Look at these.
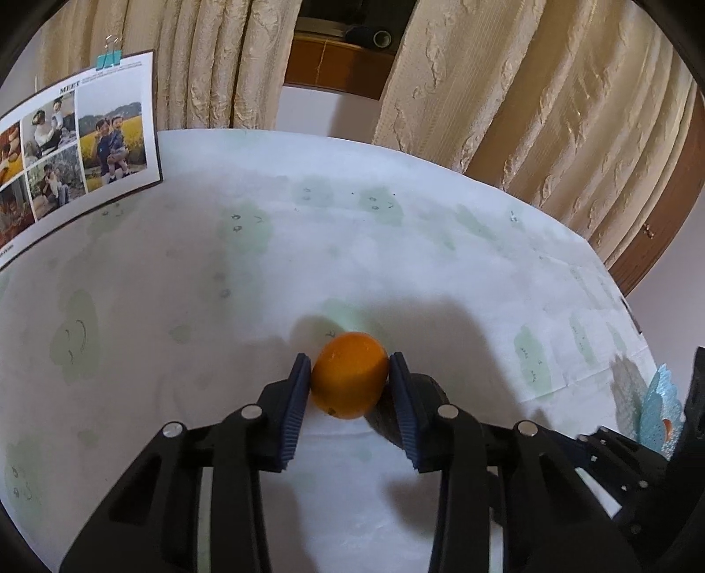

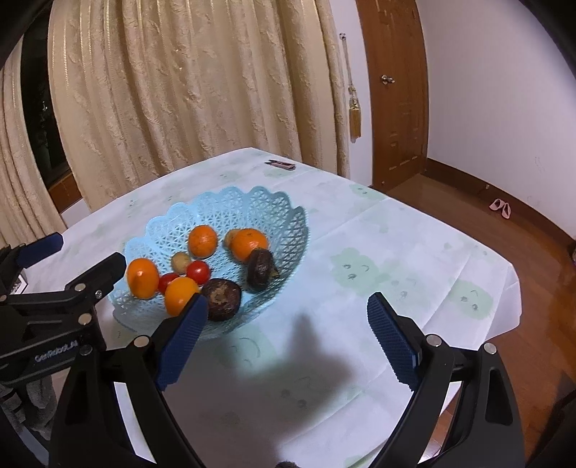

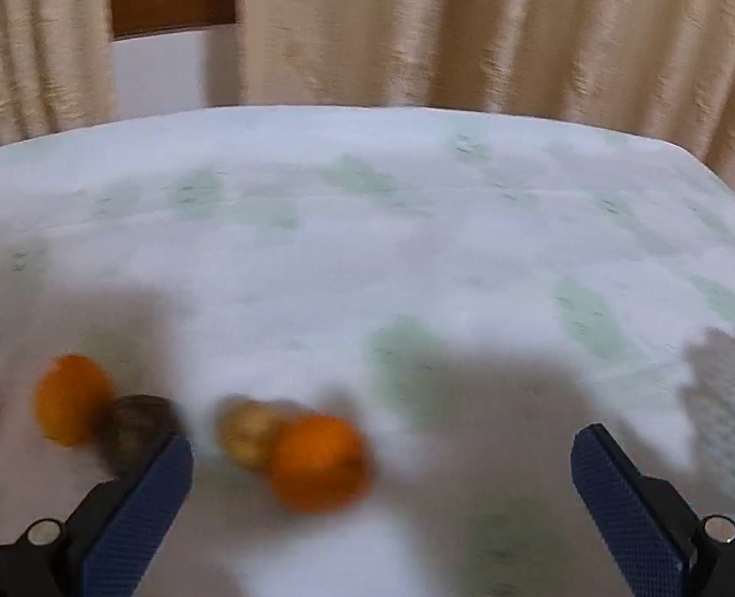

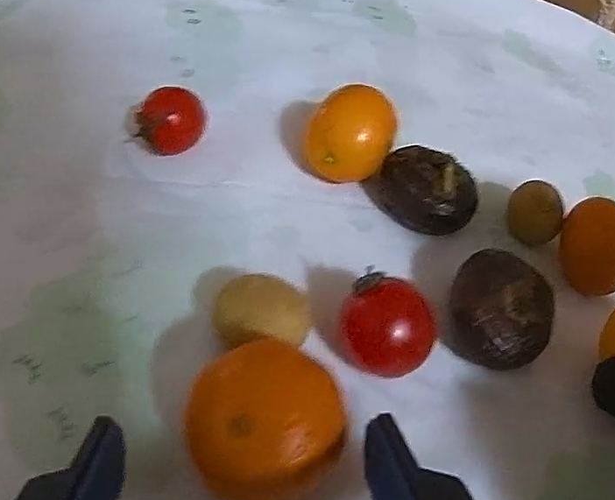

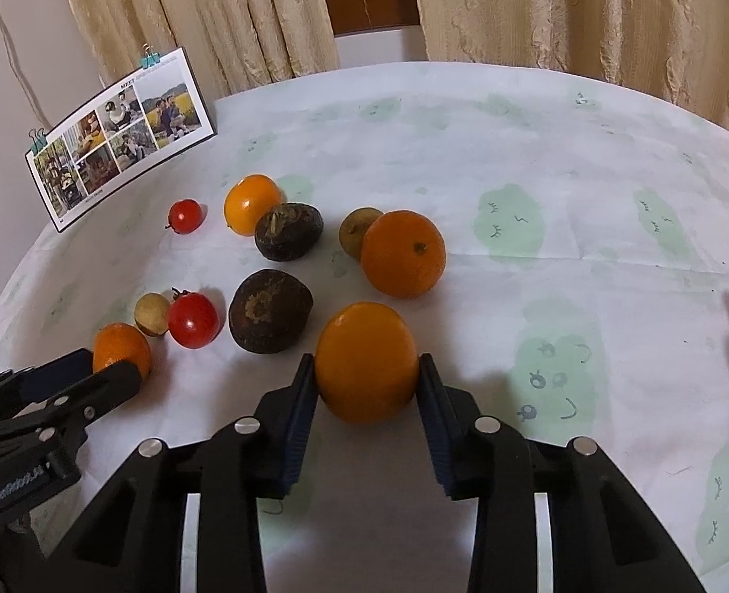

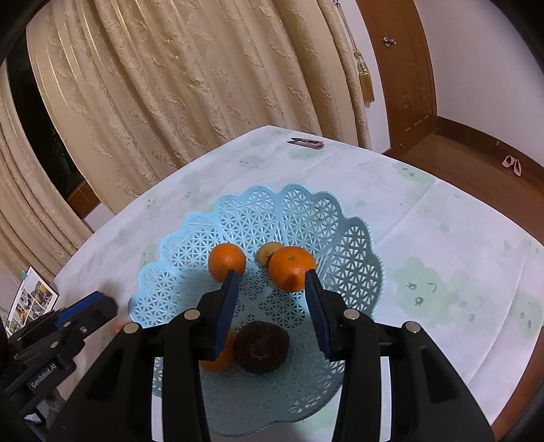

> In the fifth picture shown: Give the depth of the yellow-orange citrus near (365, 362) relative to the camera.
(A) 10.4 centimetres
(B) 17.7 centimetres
(A)
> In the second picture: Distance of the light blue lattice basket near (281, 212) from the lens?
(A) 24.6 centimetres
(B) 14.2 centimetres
(A)
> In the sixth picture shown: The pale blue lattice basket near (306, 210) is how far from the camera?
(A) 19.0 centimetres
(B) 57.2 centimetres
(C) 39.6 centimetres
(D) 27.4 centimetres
(A)
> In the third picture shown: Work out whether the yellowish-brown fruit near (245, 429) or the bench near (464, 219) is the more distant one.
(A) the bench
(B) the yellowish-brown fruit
(A)
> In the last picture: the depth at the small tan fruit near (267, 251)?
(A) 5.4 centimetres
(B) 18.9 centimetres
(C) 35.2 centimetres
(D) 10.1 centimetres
(B)
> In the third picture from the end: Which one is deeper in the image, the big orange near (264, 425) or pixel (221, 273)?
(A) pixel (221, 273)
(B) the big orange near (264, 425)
(A)
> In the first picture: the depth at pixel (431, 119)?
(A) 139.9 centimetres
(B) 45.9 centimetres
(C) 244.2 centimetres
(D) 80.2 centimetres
(B)
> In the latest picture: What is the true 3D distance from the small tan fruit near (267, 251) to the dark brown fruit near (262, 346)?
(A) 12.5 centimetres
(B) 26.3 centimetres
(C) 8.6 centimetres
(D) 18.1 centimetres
(C)
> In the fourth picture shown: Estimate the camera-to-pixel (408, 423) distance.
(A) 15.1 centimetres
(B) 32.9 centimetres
(A)
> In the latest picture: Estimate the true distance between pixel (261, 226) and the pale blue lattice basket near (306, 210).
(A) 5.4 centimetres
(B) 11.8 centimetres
(A)
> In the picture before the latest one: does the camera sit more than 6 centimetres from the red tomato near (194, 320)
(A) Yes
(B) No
(A)
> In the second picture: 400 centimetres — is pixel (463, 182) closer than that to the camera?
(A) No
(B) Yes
(B)
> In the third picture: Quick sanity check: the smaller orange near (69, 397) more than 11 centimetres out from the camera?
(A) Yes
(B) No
(A)
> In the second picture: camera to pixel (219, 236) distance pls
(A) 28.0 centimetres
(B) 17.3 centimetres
(A)
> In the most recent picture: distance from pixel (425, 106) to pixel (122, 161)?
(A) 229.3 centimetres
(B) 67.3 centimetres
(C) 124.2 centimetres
(A)
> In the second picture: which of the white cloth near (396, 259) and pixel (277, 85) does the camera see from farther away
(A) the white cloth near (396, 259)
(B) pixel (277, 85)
(B)
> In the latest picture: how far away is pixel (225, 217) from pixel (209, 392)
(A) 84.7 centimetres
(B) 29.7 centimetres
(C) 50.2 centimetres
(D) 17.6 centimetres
(D)
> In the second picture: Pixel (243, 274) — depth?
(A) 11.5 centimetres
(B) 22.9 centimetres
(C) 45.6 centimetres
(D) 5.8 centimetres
(B)
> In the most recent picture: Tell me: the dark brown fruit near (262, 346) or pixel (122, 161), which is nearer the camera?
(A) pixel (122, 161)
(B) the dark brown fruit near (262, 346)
(B)
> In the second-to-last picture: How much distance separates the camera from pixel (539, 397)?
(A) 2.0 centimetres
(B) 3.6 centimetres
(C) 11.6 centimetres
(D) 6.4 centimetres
(C)
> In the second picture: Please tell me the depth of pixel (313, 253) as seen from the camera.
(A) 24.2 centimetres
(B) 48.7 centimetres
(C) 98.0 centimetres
(A)
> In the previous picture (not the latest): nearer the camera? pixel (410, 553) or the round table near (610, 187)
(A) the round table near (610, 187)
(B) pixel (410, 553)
(B)
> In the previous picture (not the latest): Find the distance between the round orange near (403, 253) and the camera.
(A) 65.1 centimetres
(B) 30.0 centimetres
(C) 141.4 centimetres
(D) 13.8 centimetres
(D)
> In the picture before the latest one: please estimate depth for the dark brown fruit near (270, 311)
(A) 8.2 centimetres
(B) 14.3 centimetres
(B)
